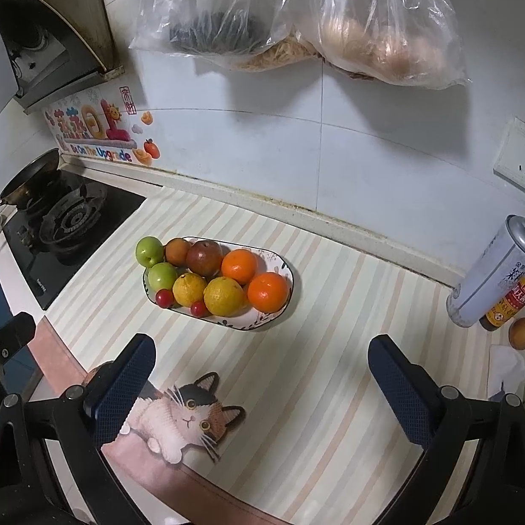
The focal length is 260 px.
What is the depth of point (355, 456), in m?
0.265
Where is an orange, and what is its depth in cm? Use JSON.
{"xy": [268, 290], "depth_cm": 37.1}
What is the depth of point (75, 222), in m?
0.583
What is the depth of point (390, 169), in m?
0.330
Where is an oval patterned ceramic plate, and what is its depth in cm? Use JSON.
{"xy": [252, 319], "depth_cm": 39.5}
